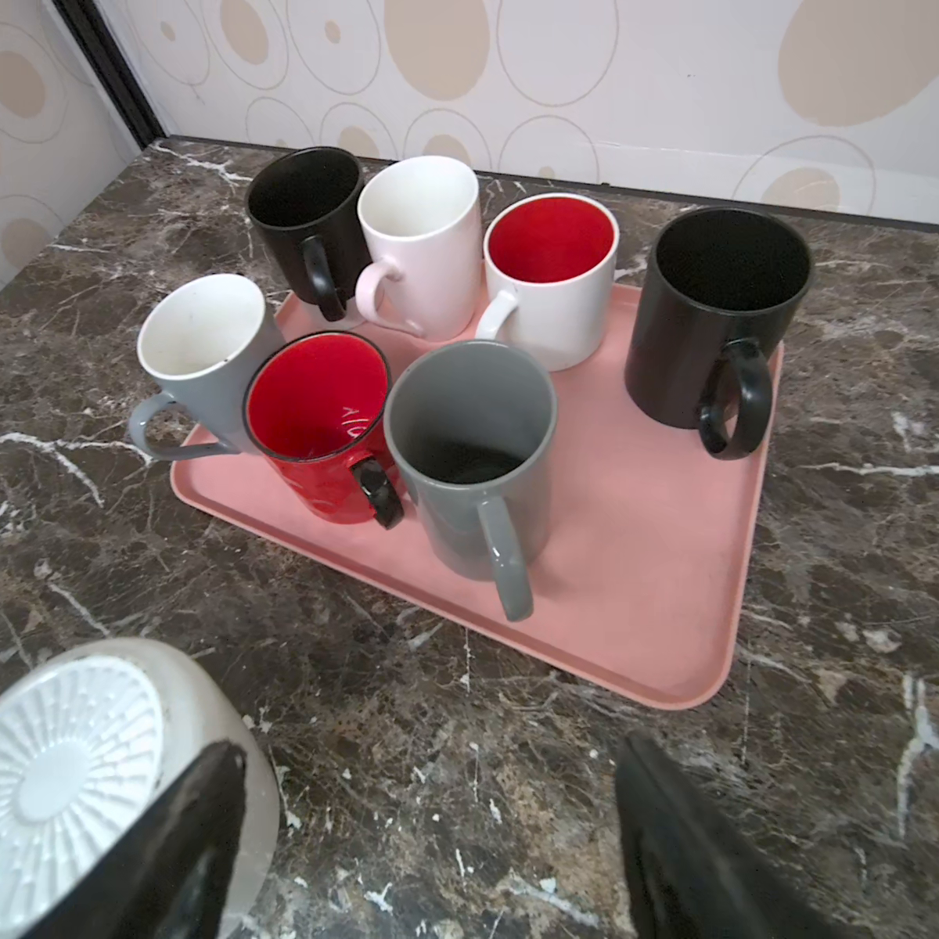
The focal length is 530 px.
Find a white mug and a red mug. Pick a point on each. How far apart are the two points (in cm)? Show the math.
White mug: at (551, 242), depth ≈ 37.2 cm
Red mug: at (316, 396), depth ≈ 34.5 cm
Difference across the image ≈ 19.1 cm
Depth difference = 37.2 − 34.5 = 2.7 cm
Distance = √(difference across the image² + depth difference²) = √(19.1² + 2.7²) = 19.3 cm
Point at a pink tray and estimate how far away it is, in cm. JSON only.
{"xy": [640, 569], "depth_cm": 30.7}
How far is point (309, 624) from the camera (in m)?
0.327
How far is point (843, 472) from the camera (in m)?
0.317
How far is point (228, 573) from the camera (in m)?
0.354
